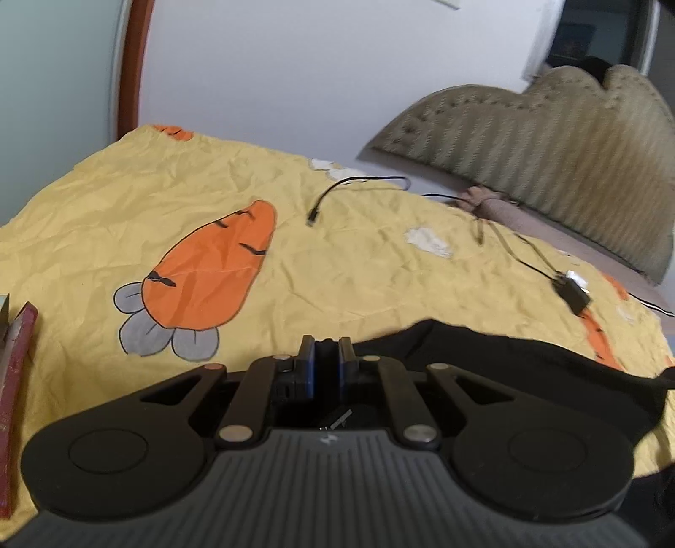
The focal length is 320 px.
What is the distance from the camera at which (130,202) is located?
11.66 inches

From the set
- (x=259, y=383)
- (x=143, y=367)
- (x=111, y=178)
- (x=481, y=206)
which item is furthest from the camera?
(x=481, y=206)

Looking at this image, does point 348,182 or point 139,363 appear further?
point 348,182

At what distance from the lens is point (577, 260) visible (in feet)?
2.00

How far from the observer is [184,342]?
0.675 ft

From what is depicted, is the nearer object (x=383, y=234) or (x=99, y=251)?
(x=99, y=251)

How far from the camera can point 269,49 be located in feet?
2.21

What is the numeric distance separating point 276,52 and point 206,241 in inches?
26.35

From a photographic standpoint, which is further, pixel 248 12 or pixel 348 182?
pixel 248 12

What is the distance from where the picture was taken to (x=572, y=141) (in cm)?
73.3

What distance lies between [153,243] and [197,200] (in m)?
0.09

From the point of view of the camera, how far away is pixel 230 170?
0.41 metres

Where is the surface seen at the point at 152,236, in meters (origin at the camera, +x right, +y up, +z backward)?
(-0.170, 0.032, -0.271)

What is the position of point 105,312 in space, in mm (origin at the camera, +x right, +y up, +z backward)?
(-168, -33, -195)

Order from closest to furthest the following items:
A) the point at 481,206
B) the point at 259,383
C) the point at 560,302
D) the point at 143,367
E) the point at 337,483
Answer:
the point at 337,483, the point at 259,383, the point at 143,367, the point at 560,302, the point at 481,206

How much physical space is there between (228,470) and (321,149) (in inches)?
35.31

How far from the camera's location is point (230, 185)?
1.259 ft

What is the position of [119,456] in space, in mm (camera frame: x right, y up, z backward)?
(-42, -38, -45)

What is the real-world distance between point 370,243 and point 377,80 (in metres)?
0.59

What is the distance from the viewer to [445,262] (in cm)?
39.5

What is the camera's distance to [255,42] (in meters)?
0.66

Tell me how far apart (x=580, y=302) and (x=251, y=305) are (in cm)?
54.1

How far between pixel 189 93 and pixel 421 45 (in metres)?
0.66
